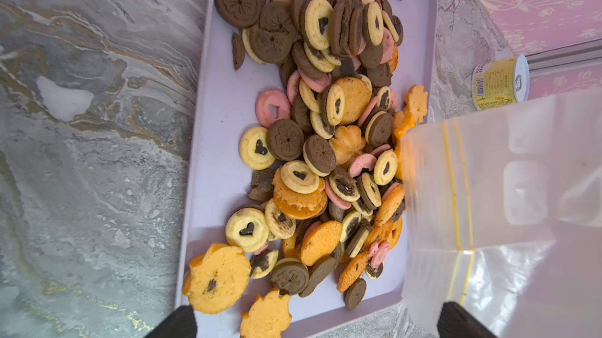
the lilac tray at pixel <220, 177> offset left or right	left: 2.7 inches
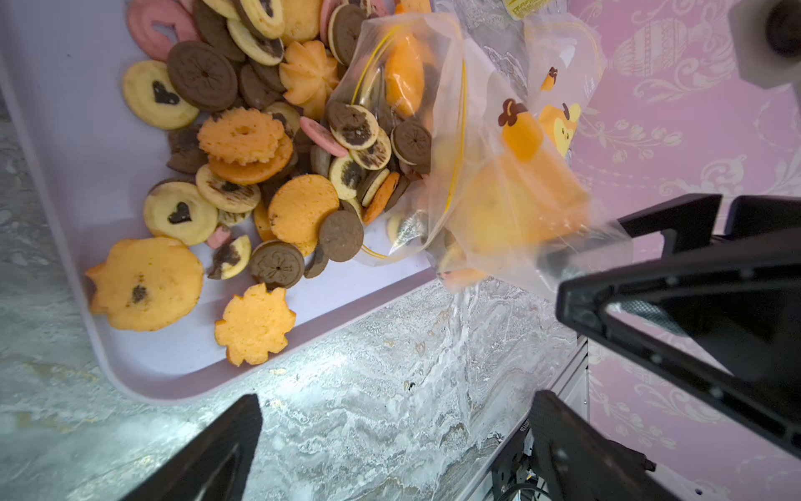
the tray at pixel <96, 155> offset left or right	left: 5.5 inches
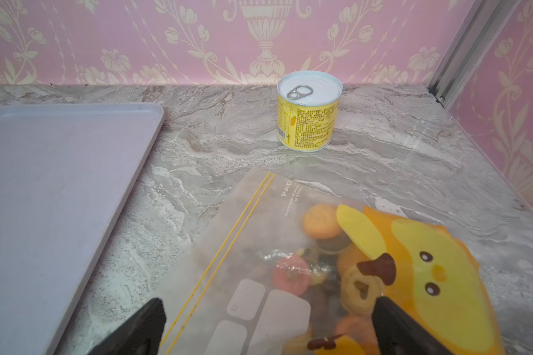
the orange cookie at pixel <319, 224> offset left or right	right: 1.8 inches
